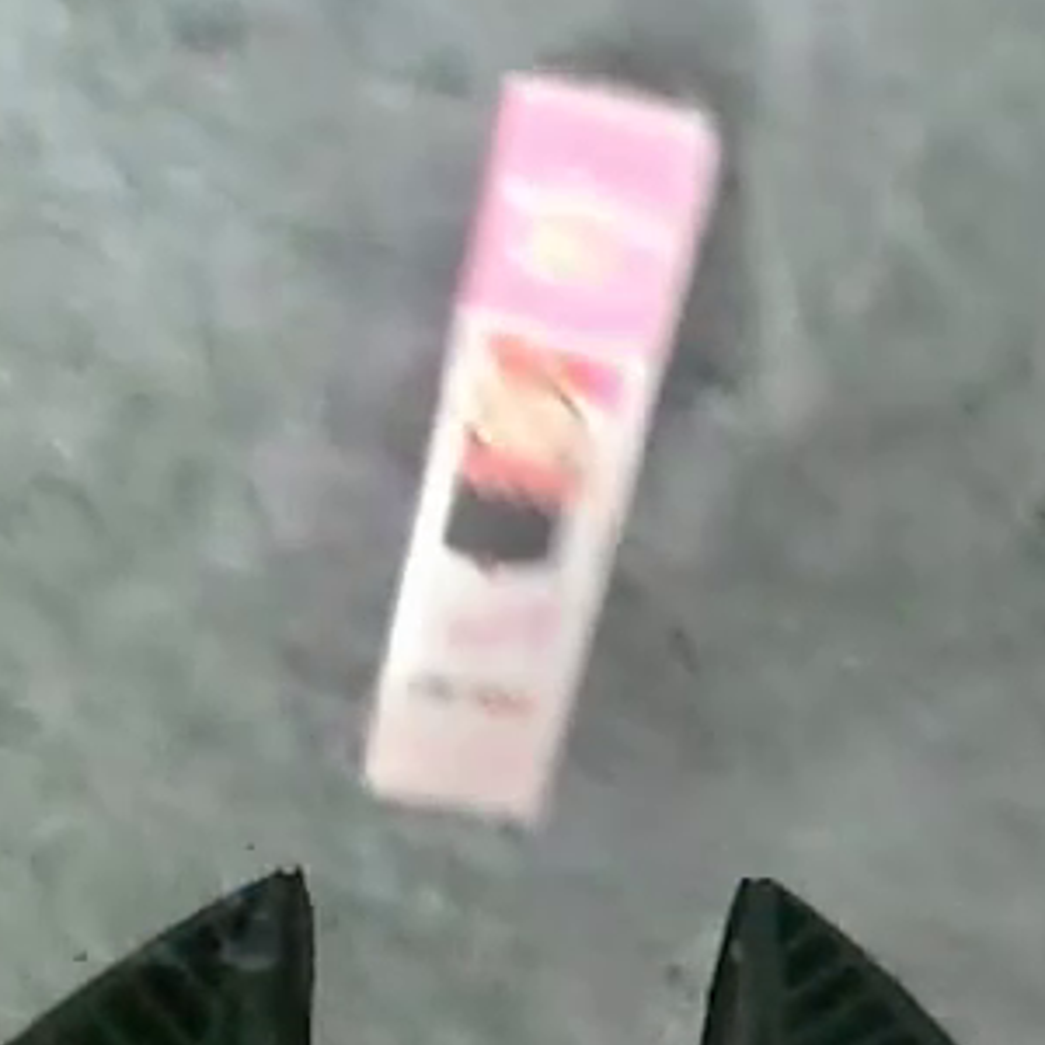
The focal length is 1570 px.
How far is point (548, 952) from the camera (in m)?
0.166
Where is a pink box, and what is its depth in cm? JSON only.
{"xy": [604, 175], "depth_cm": 12.3}
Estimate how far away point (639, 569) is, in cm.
15.0
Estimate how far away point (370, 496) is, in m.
0.146
